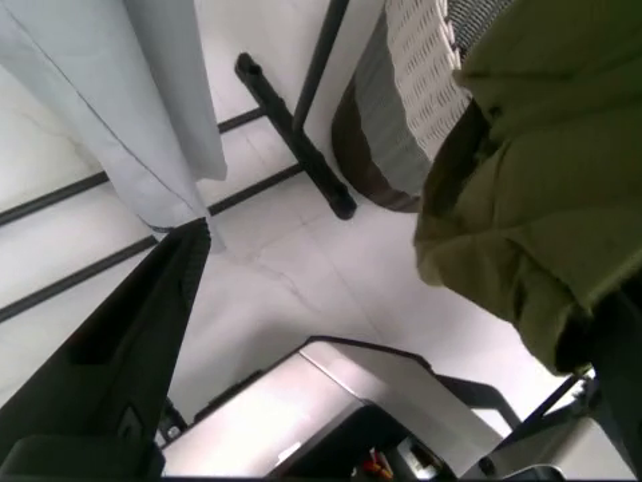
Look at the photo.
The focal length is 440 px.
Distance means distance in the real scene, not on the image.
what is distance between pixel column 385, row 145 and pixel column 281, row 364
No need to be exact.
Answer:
It's about 39 centimetres.
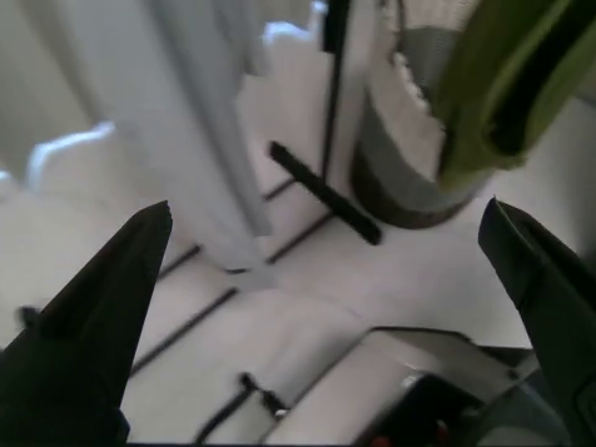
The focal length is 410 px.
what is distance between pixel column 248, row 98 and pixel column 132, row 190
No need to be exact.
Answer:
It's about 45 centimetres.
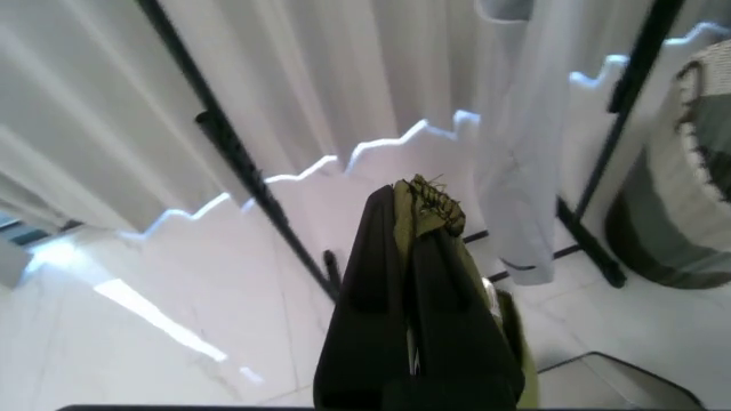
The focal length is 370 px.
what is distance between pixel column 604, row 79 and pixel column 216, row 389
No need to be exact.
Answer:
It's about 169 centimetres.
